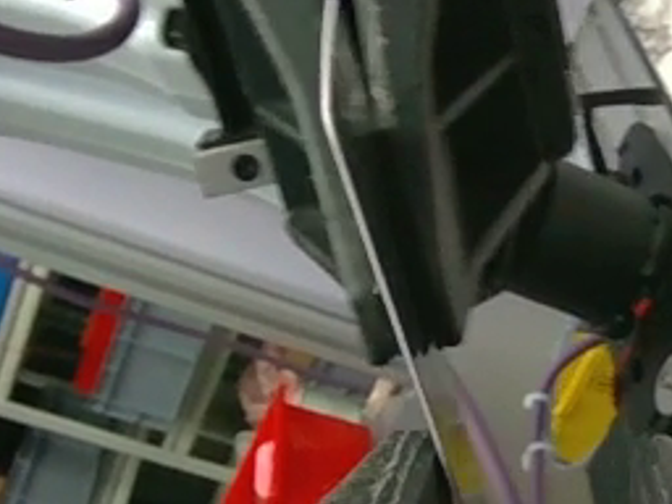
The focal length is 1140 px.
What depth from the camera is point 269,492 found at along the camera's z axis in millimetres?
816

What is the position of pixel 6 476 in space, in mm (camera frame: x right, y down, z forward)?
(-713, 503, 2712)

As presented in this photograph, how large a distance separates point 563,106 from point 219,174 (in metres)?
0.071

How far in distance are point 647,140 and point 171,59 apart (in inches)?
10.36

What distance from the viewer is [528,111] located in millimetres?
223

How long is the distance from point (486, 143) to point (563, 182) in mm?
264

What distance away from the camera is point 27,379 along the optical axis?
2.627 meters

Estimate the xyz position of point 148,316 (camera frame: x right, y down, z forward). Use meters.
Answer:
(-0.369, 0.134, 2.455)

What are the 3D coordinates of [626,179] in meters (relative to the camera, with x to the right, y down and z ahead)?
(0.143, -0.036, 0.551)

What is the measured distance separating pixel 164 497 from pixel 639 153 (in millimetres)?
2361

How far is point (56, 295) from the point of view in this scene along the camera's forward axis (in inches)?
98.79

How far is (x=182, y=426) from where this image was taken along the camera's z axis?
2.563 meters

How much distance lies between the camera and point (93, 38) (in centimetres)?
37.4

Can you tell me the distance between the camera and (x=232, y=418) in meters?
2.580

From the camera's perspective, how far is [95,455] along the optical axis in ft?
8.822

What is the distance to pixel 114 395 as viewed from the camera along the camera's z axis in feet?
8.304

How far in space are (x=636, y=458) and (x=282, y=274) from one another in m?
0.390

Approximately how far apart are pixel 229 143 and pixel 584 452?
1.001ft
